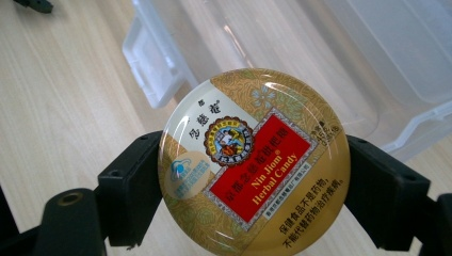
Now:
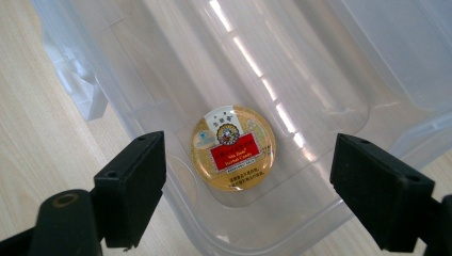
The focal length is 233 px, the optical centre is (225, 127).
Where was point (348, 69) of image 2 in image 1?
[359, 83]
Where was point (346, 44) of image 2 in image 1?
[358, 62]
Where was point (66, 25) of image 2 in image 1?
[161, 31]
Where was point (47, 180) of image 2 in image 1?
[102, 163]
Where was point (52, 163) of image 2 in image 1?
[108, 149]
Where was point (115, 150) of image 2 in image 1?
hidden
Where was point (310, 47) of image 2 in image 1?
[328, 63]
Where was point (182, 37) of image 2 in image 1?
[222, 50]
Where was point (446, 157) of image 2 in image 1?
[446, 160]
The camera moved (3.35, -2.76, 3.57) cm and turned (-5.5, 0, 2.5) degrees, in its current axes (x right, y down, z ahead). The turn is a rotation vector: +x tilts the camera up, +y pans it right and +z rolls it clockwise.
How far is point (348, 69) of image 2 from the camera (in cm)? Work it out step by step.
In image 1: (359, 83)
Lens distortion: small
Corrected for the turn = (359, 83) rotated by (5.5, 0, -2.5) degrees = (360, 53)
Parallax in y = 53 - 69 = -16 px
Pixels from centre = 53 - 127 = -74 px
Depth = (focal length × move down - pixels from centre × move ahead) / parallax = (233 × (-2.76) - (-74) × 3.57) / (-16) = (-643.08 - (-264.18)) / (-16) = -378.9 / (-16) = 23.7 cm
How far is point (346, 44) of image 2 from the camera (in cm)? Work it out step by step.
In image 1: (358, 62)
Lens distortion: small
Corrected for the turn = (358, 62) rotated by (5.5, 0, -2.5) degrees = (359, 31)
Parallax in x = 359 - 346 = 13 px
Pixels from centre = 359 - 225 = 134 px
Depth = (focal length × move right - pixels from centre × move ahead) / parallax = (233 × 3.35 - 134 × 3.57) / 13 = (780.55 - 478.38) / 13 = 302.17 / 13 = 23.2 cm
